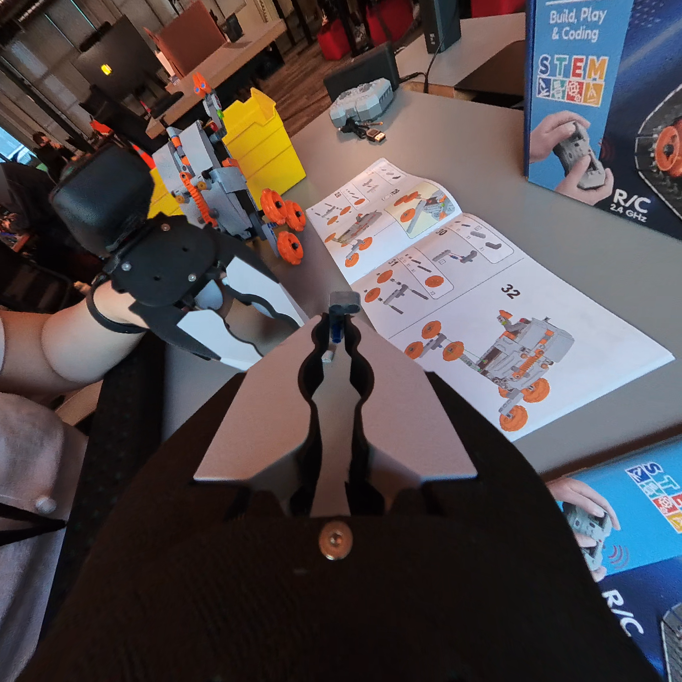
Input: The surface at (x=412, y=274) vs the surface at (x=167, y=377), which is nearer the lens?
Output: the surface at (x=412, y=274)
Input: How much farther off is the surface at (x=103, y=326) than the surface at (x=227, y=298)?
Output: about 0.051 meters
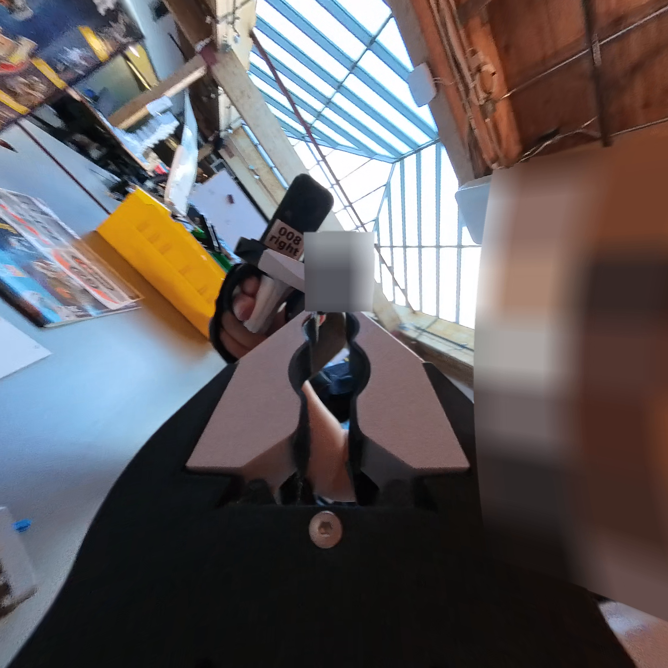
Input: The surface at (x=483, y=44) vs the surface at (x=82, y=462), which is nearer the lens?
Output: the surface at (x=82, y=462)
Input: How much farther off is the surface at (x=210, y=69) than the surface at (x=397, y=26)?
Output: about 2.817 meters
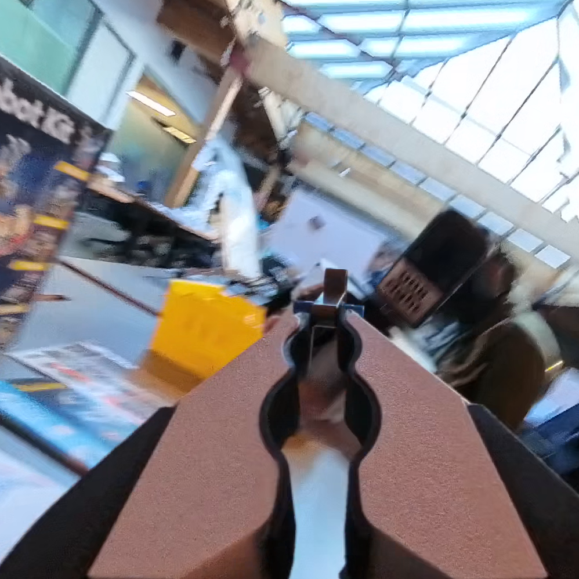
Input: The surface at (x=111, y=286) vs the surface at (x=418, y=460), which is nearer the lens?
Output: the surface at (x=418, y=460)
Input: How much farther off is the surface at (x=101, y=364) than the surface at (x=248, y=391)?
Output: about 0.430 meters
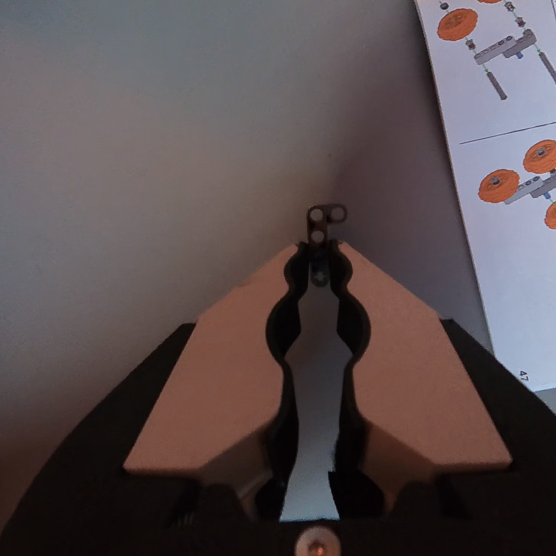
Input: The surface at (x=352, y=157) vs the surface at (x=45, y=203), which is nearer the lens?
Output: the surface at (x=352, y=157)
